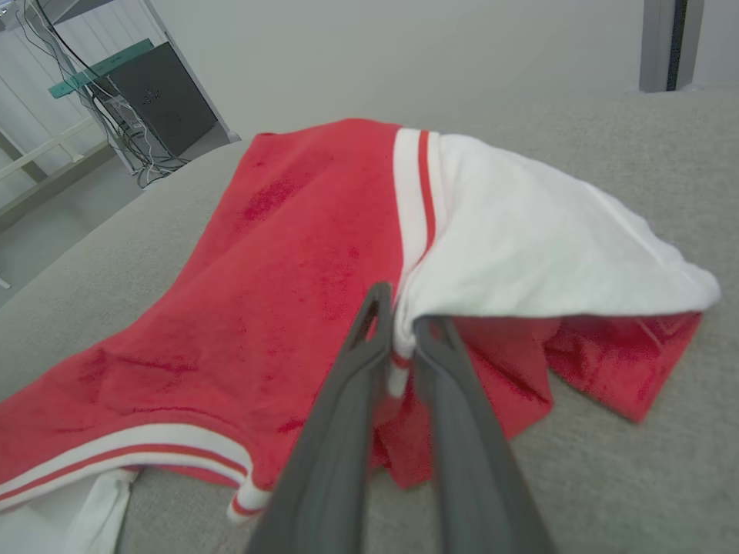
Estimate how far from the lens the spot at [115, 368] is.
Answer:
The spot at [115, 368] sits about 6.8 in away.
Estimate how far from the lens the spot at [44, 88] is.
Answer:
The spot at [44, 88] sits about 91.7 in away.
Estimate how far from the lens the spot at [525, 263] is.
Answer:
The spot at [525, 263] sits about 4.0 in away.
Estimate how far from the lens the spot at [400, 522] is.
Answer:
The spot at [400, 522] sits about 4.6 in away.
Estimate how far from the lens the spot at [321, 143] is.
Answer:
The spot at [321, 143] sits about 6.3 in away.
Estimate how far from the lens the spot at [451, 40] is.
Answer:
The spot at [451, 40] sits about 22.0 in away.
